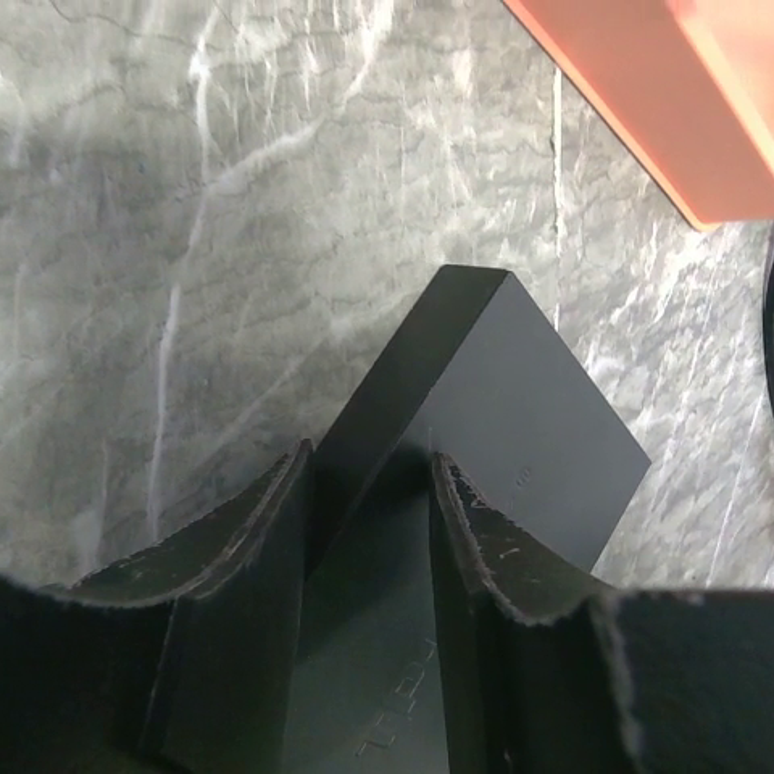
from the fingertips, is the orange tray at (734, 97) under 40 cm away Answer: yep
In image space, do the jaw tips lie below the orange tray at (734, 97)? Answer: yep
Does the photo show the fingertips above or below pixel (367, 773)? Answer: above
